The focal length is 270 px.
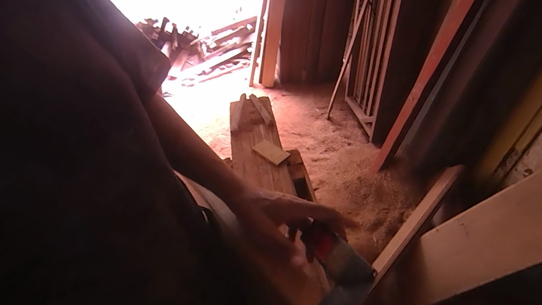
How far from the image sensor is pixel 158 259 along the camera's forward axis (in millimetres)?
350

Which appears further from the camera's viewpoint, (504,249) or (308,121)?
(308,121)

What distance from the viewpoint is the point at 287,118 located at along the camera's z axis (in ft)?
6.93

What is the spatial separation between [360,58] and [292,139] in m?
0.84

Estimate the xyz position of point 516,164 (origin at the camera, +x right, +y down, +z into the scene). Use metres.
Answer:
(0.843, 0.040, 0.911)

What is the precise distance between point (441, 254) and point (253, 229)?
0.85 meters

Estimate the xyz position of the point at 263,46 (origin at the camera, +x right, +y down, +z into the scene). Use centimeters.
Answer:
(-7.7, -104.8, 262.6)

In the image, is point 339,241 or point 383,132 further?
point 383,132

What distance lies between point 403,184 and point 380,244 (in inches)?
11.75

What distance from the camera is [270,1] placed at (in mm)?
2241

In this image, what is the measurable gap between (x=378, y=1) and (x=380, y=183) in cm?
103.4

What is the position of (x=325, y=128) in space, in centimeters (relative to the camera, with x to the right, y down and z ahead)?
(40.7, -18.1, 198.8)

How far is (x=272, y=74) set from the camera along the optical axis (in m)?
2.71

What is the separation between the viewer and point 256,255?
353 mm

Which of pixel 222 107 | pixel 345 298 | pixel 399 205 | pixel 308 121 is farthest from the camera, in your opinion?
pixel 222 107

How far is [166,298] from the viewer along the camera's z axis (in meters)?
0.33

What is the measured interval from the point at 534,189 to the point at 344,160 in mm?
919

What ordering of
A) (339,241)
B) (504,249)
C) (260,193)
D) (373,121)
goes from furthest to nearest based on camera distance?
(373,121), (504,249), (260,193), (339,241)

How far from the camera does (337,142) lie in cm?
184.0

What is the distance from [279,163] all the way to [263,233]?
1.421 ft

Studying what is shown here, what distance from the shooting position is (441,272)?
34.60 inches

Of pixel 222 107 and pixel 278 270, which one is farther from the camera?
pixel 222 107

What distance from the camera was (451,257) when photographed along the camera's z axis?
863 mm
